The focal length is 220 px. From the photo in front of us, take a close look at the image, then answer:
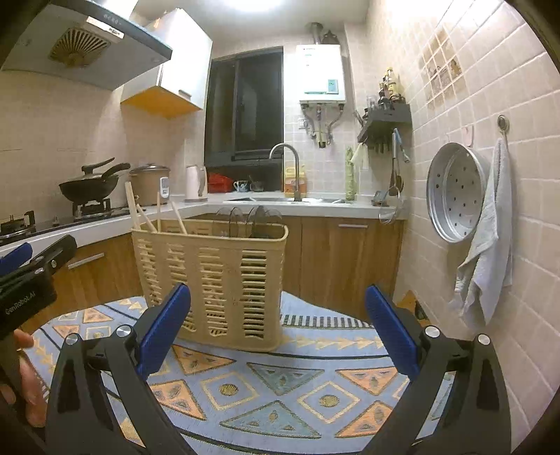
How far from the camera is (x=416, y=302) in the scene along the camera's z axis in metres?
0.700

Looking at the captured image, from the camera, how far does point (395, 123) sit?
80.1 centimetres

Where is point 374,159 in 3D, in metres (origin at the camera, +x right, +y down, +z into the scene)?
(0.624, -0.451, 1.266)

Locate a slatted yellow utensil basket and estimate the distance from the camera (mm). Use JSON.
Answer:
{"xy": [213, 276], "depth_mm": 215}

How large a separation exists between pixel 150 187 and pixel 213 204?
41.4cm

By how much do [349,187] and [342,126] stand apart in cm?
46.5

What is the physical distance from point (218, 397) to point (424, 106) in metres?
1.001

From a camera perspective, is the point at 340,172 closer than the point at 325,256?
No

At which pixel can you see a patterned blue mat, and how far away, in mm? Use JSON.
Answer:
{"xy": [280, 381], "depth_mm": 189}

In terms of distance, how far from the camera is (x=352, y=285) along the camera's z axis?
1059 millimetres

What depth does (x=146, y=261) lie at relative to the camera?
0.727ft

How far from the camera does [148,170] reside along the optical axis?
1061mm

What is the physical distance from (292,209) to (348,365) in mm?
874

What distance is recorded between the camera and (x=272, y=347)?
0.240 metres

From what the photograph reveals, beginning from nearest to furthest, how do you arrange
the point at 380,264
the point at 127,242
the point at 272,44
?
the point at 127,242, the point at 380,264, the point at 272,44

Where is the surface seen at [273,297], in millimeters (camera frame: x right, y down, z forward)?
(-6, 74, 223)

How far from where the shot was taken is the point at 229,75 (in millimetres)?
1585

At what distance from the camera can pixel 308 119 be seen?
146.0 centimetres

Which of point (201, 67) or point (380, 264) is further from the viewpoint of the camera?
point (201, 67)
